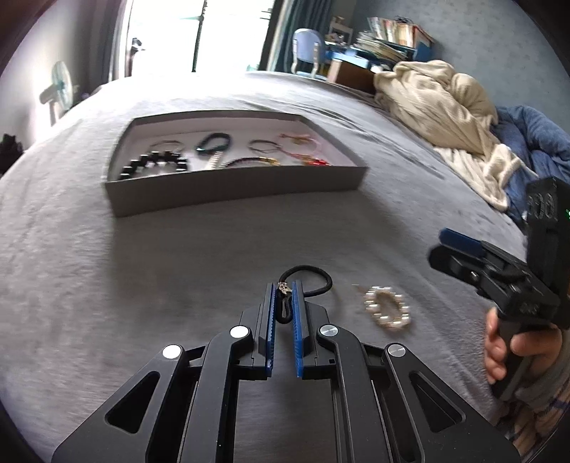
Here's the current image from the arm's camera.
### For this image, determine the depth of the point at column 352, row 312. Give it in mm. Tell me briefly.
It's roughly 142 millimeters from the lens.

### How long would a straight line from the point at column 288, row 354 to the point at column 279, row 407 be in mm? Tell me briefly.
33 millimeters

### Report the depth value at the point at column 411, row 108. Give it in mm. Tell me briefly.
It's roughly 809 millimeters from the lens.

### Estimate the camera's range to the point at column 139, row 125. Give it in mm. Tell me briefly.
Its depth is about 242 millimeters.

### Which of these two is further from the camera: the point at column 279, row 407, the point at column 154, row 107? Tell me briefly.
The more distant is the point at column 154, row 107.

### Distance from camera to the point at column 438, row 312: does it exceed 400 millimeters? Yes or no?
No.

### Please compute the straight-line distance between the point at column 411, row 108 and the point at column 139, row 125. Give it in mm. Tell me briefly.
Around 1106 millimeters.

